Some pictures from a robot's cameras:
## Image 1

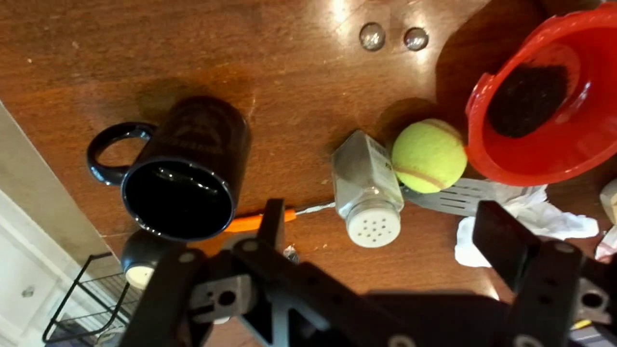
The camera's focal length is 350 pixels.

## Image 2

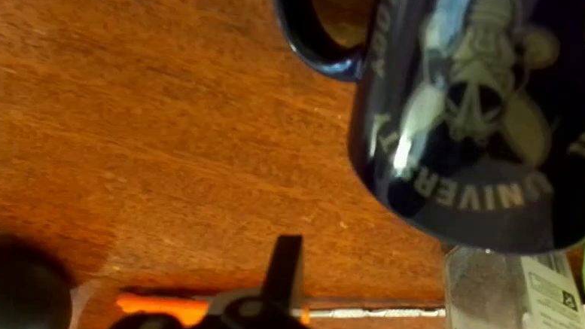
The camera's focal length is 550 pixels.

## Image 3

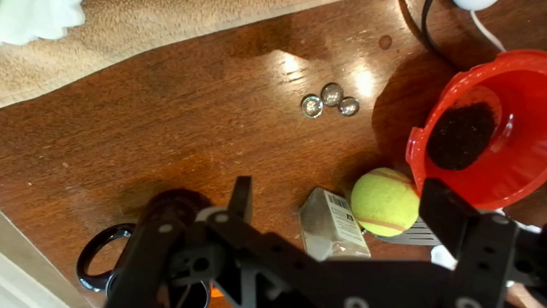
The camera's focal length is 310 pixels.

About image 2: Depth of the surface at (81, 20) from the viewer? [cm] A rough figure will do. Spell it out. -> twenty-one centimetres
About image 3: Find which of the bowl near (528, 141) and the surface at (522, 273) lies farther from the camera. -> the bowl near (528, 141)
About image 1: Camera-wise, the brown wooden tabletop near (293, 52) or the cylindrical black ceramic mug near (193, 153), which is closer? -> the cylindrical black ceramic mug
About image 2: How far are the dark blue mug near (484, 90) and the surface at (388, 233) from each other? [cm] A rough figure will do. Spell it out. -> fourteen centimetres
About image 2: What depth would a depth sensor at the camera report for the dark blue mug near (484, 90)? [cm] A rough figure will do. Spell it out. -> eleven centimetres
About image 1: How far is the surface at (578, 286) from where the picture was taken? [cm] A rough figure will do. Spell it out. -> nine centimetres
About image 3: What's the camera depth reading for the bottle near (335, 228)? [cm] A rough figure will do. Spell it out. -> twenty-seven centimetres
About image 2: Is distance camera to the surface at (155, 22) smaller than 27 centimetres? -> yes
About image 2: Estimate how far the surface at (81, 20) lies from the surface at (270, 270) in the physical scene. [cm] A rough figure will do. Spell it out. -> thirteen centimetres
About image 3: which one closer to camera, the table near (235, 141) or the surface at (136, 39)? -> the surface at (136, 39)
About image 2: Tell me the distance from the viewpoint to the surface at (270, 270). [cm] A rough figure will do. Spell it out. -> thirteen centimetres
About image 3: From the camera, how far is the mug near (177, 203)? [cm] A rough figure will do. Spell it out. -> twenty-nine centimetres
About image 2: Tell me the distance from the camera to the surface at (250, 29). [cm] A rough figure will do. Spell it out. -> twenty centimetres
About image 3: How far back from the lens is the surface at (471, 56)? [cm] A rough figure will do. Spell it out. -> twenty-seven centimetres
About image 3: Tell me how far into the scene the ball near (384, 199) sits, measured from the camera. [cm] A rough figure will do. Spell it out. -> twenty-seven centimetres
